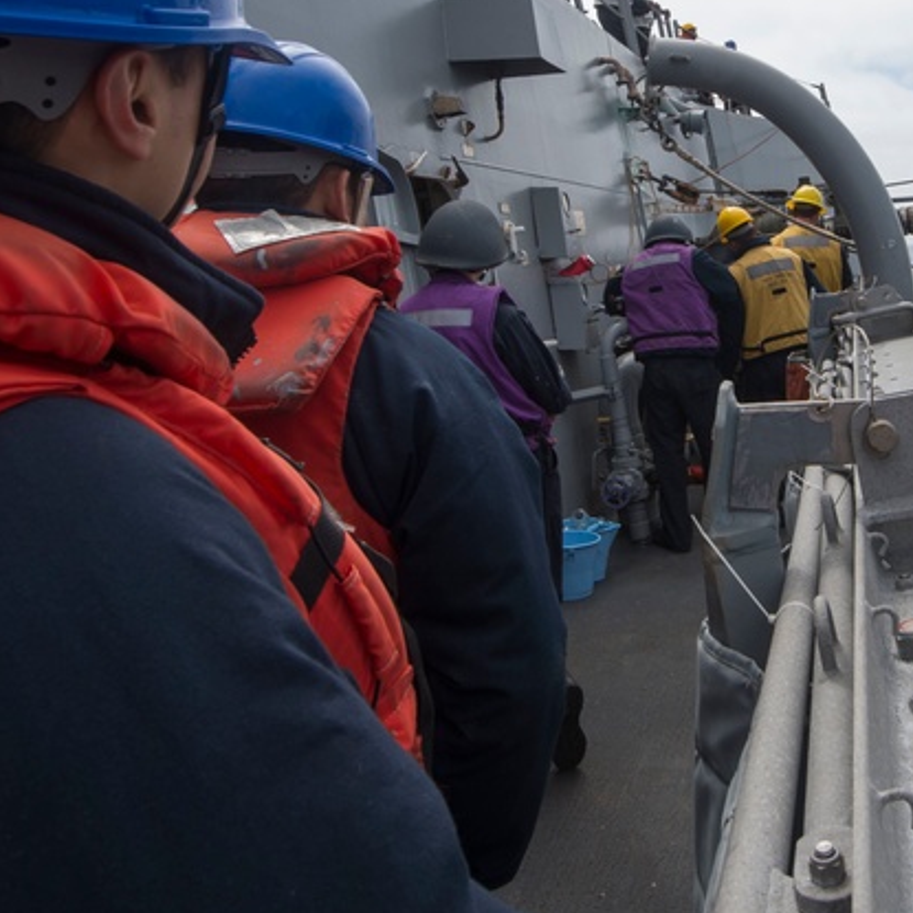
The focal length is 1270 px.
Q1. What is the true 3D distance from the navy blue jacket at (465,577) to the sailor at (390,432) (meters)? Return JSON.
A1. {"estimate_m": 0.18}

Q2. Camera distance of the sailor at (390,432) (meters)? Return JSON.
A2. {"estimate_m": 1.36}

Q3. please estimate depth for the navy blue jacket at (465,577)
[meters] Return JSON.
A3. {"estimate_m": 1.37}

